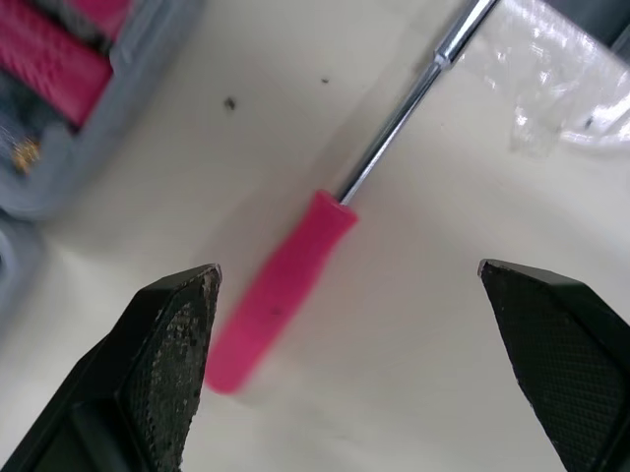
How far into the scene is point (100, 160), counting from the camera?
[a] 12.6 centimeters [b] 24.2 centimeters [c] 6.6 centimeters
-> [a]
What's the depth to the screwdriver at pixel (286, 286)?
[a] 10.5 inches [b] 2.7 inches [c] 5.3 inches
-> [c]
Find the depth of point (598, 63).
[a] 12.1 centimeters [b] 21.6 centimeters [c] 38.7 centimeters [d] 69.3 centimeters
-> [a]
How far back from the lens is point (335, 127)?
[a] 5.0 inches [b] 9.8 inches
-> [a]
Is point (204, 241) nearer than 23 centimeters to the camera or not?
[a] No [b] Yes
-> [b]
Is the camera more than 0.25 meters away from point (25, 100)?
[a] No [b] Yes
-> [a]
